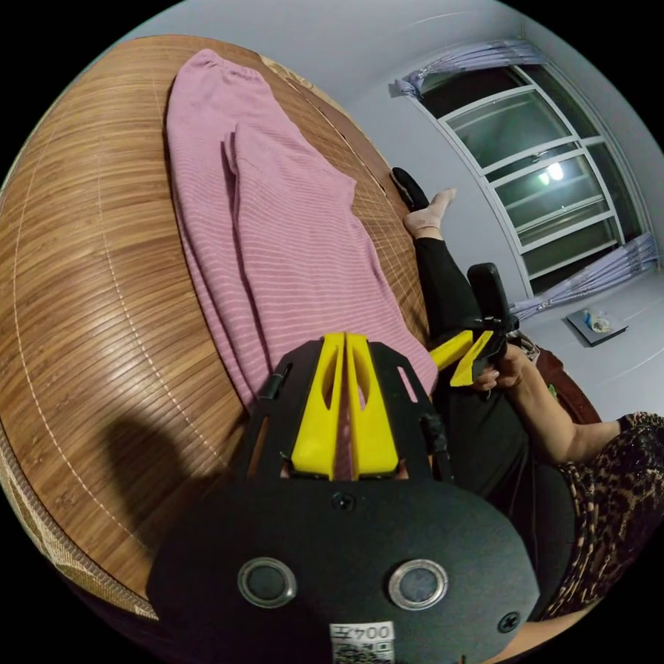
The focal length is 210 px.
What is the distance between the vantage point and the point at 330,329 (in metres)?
0.18

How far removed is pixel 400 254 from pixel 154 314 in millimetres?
486

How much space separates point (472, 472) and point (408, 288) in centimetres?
37.4

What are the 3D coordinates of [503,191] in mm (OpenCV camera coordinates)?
(1634, -1387, 1328)

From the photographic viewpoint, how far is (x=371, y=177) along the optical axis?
0.56 meters

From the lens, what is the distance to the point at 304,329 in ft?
0.52

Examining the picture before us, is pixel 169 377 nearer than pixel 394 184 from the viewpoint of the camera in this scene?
Yes

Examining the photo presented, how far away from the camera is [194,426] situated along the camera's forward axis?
0.09m

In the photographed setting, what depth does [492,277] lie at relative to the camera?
0.24 meters

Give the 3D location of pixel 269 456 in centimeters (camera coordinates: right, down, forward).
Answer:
(-2.1, 4.1, 6.0)

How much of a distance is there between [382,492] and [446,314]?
1.594ft

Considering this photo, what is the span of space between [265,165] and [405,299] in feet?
1.06

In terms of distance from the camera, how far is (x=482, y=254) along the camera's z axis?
160.1cm

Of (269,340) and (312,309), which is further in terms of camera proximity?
(312,309)

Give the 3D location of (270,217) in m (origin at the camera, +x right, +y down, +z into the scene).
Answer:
(-0.053, -0.098, 0.161)

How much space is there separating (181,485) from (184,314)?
95mm

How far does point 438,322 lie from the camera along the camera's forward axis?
0.46m

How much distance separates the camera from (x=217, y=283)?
11.6cm

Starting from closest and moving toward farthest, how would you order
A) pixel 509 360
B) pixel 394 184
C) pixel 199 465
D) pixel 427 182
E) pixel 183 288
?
pixel 199 465 → pixel 183 288 → pixel 509 360 → pixel 394 184 → pixel 427 182

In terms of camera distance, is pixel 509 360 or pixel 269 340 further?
pixel 509 360

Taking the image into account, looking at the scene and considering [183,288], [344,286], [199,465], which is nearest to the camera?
[199,465]

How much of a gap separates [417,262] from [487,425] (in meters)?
0.47

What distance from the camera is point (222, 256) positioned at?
12.6cm
